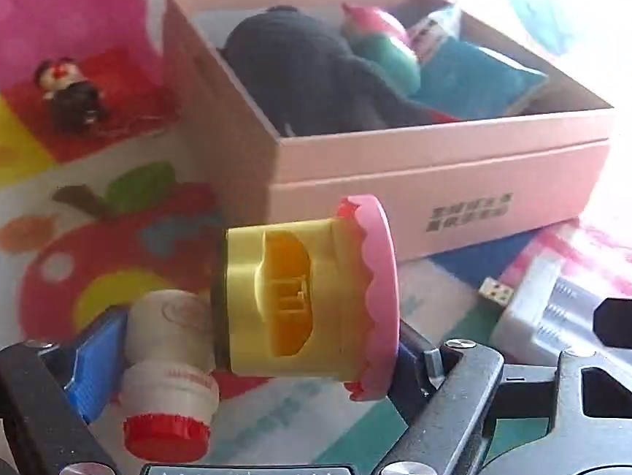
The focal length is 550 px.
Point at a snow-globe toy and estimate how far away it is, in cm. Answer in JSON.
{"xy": [304, 295], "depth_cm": 11.8}
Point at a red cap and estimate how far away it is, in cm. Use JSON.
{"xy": [166, 438], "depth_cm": 10.9}
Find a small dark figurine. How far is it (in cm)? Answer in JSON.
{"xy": [71, 94], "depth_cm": 29.6}
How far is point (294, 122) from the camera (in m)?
0.25
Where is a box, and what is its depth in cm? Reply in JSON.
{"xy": [392, 171], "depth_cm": 20.1}
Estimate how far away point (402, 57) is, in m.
0.28
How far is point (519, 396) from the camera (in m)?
0.09
